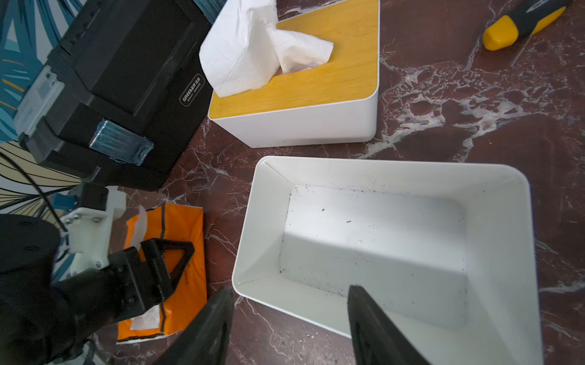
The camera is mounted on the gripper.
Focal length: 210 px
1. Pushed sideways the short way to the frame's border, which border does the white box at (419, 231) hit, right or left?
right
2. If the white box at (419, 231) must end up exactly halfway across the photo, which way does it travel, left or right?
left
